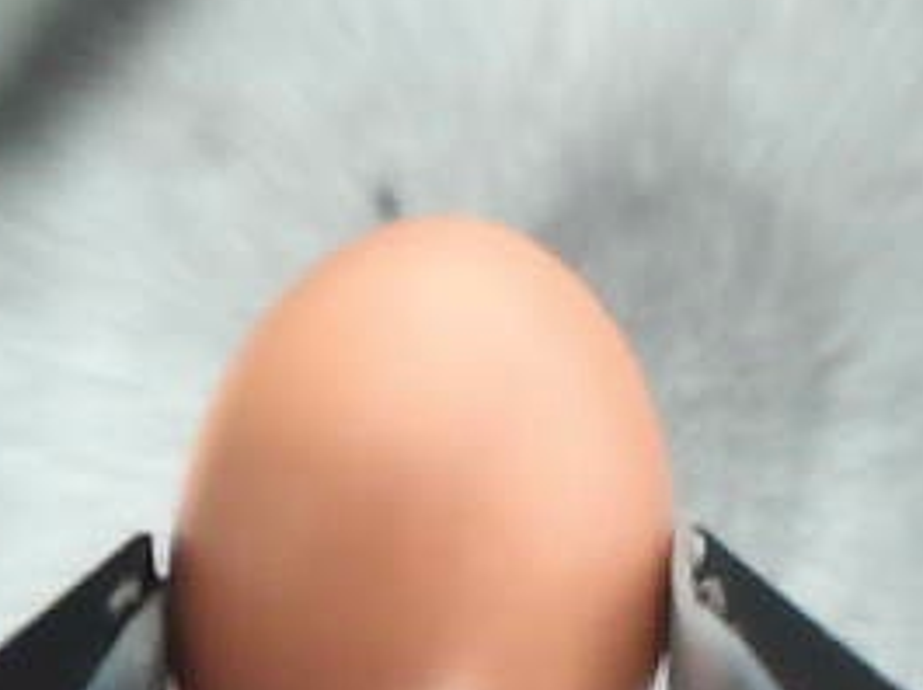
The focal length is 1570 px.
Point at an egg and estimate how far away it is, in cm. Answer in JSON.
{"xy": [419, 555], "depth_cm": 11.0}
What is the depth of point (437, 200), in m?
0.198
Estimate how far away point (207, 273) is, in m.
0.201
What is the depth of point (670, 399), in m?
0.193
